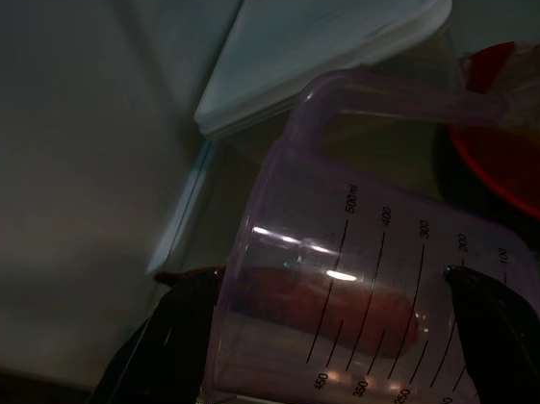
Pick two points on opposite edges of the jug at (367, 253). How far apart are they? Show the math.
Real span: about 9.3 cm
Edge pixels: (238, 235), (539, 278)
Span in pixels = sqrt((539 - 238)^2 + (278 - 235)^2) = 304 px
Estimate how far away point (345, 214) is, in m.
0.115
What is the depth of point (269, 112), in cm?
19.1
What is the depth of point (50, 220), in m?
0.136
